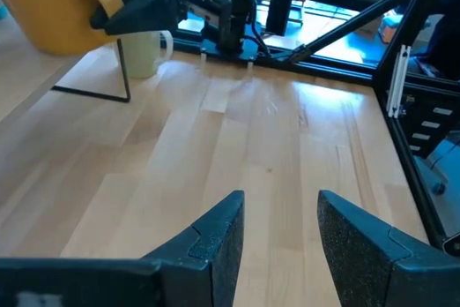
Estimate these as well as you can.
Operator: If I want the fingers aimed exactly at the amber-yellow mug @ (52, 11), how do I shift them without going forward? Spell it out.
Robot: Left twenty-one centimetres / up nine centimetres.
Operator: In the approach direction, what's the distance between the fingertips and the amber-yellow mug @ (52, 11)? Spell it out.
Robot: Twenty-one centimetres.
